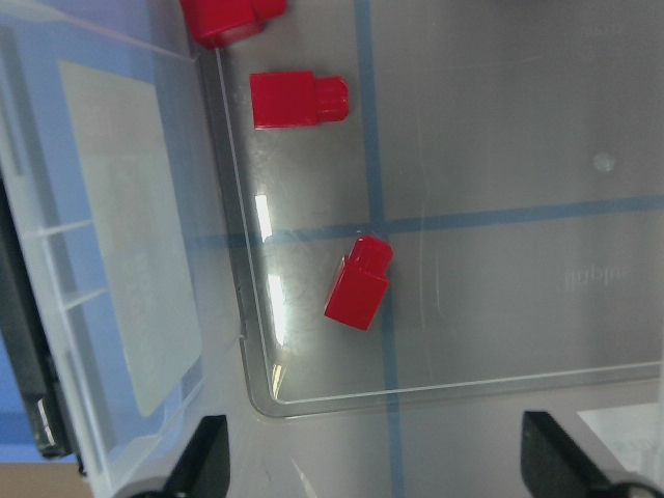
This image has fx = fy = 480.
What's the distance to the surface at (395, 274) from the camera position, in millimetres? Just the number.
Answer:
344
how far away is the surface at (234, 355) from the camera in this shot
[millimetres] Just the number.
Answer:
339
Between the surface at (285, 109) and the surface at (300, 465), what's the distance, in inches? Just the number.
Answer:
10.5
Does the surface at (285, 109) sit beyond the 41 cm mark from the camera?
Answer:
no
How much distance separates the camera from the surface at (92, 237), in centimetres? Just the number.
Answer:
18.8
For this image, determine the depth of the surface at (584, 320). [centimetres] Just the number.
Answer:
35.2
